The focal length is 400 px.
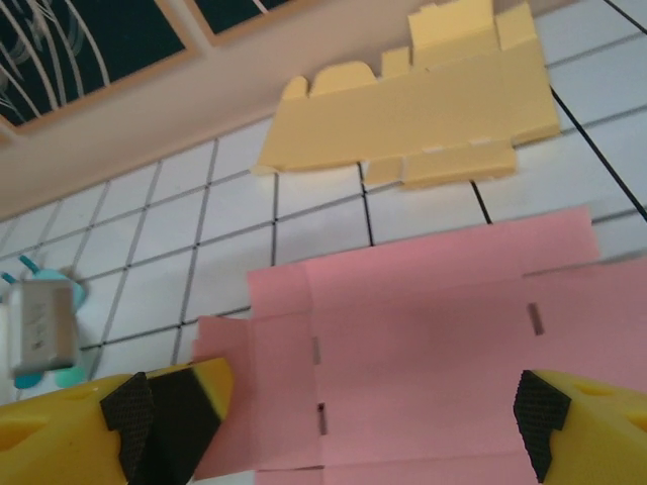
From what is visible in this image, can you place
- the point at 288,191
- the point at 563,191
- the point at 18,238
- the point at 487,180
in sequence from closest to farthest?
the point at 563,191 → the point at 487,180 → the point at 288,191 → the point at 18,238

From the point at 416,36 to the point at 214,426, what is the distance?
490 mm

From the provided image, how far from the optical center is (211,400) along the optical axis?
0.22m

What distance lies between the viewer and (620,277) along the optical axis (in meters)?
0.27

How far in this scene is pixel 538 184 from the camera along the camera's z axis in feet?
1.09

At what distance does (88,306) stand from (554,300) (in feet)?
1.56

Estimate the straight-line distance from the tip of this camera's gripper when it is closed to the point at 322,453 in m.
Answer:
0.19

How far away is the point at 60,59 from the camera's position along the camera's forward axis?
520 mm

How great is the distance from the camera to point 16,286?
0.572 feet

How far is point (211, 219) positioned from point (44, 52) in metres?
0.32

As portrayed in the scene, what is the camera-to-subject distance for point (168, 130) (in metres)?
0.61

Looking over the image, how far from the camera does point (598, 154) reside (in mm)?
328

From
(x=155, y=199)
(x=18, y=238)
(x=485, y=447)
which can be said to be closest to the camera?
(x=485, y=447)

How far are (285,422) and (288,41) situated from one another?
1.496 ft

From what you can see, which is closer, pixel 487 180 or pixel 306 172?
pixel 487 180

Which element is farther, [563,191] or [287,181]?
[287,181]

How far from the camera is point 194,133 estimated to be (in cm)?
60.8

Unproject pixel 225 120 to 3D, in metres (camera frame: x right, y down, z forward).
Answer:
(-0.145, -0.188, 0.595)

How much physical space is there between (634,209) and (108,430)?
13.75 inches

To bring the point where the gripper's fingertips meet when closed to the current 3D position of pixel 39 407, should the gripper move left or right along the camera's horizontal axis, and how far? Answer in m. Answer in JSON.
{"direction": "left", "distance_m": 0.054}

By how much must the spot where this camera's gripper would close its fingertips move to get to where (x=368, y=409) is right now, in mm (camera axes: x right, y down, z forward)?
(28, 75, 175)

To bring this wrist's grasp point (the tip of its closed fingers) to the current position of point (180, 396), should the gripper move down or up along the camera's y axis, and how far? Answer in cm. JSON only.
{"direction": "down", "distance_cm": 4.5}

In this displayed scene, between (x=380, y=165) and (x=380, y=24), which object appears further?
(x=380, y=24)

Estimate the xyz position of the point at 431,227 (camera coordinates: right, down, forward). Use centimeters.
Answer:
(9.4, -1.6, 34.8)

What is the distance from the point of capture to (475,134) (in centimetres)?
38.7

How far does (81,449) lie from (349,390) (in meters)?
0.22

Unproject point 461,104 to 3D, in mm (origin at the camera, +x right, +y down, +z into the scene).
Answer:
(146, -150, 420)
